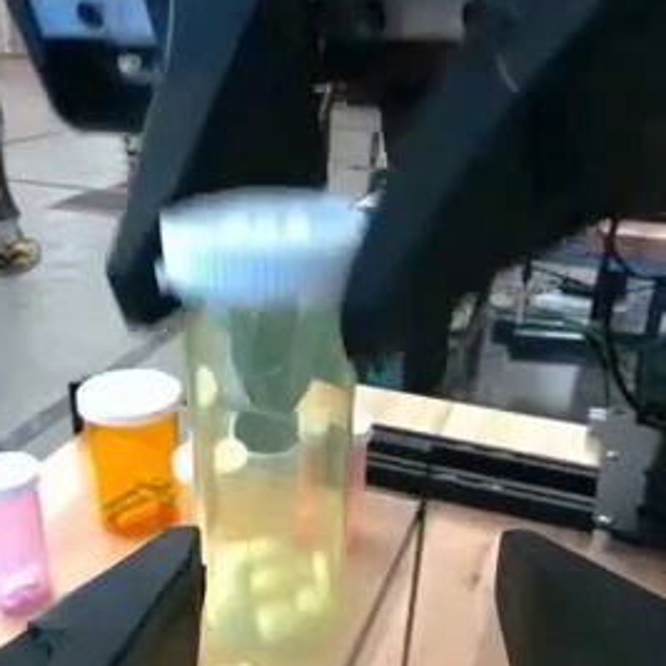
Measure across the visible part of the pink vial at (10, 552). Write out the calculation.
Actual size ≈ 6.7 cm
Endpoints: (0, 455), (17, 614)
Apparent size = √((17 − 0)² + (614 − 455)²) = 160 px
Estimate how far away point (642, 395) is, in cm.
58.6
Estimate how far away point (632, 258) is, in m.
1.529
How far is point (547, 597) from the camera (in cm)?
9.0
